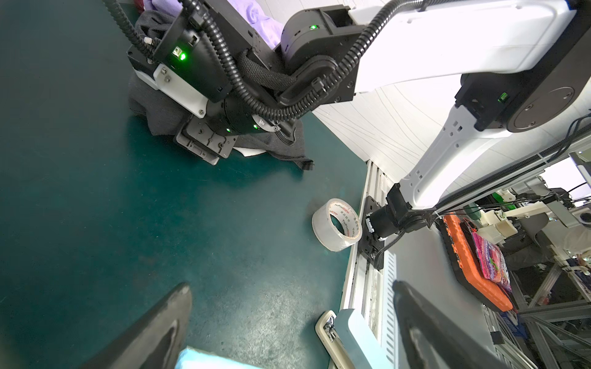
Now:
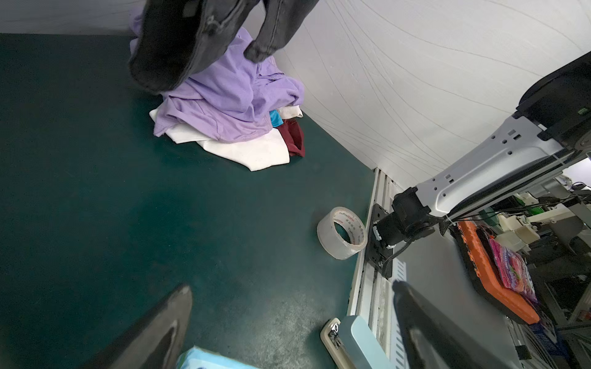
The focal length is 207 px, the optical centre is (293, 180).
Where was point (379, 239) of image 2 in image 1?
[372, 231]
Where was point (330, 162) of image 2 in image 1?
[324, 152]
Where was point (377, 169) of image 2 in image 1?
[369, 161]
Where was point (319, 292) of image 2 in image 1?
[314, 285]
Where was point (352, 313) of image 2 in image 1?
[346, 305]
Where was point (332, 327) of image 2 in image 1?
[327, 320]
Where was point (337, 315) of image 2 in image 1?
[331, 307]
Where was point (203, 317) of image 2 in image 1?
[194, 313]
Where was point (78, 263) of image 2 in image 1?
[51, 256]
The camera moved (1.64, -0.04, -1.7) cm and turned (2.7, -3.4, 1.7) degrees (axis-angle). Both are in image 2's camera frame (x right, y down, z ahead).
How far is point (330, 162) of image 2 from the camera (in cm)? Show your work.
Same point in image 1: (324, 152)
Lens distortion: small
Without the rotation = (324, 152) rotated by (-2.7, 3.4, -1.7) degrees = (336, 161)
Shift in x = 336 − 330 = 6 px, too small to triangulate
Estimated depth ≈ 64.7 cm
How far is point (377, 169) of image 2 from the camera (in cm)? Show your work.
Same point in image 1: (369, 161)
Lens distortion: small
Without the rotation = (369, 161) rotated by (-2.7, 3.4, -1.7) degrees = (382, 168)
Shift in x = 382 − 377 = 5 px, too small to triangulate
Estimated depth ≈ 79.5 cm
